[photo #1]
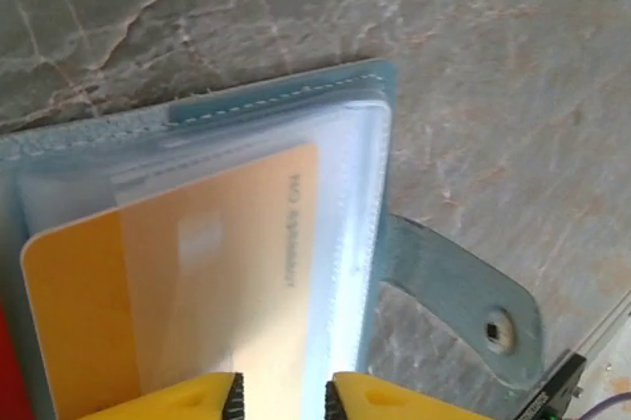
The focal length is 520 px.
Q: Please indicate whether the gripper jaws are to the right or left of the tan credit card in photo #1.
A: right
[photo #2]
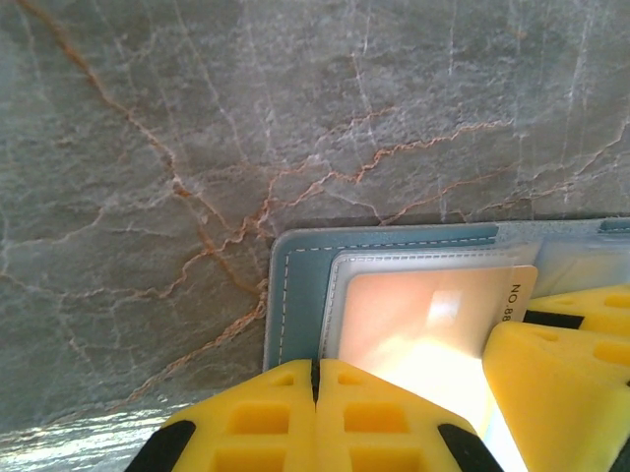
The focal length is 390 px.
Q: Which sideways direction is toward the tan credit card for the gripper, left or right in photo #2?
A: right
